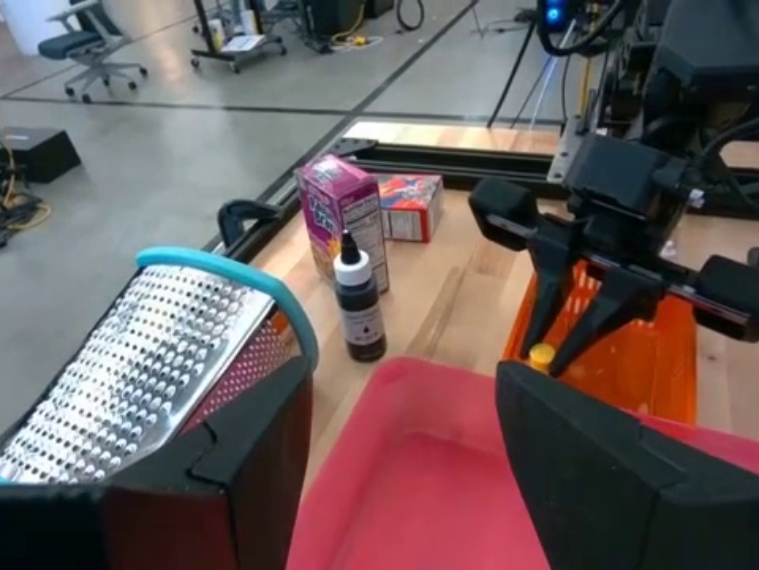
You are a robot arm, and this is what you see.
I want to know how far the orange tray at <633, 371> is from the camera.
about 38.3 centimeters
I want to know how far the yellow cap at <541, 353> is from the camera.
about 32.3 centimeters
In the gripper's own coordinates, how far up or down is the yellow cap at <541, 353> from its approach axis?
9.3 centimeters down
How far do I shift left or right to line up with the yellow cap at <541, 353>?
10.5 centimeters to the right
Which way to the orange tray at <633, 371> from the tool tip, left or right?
right
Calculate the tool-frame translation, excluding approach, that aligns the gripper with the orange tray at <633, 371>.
19.5 centimeters to the right, then 13.2 centimeters down
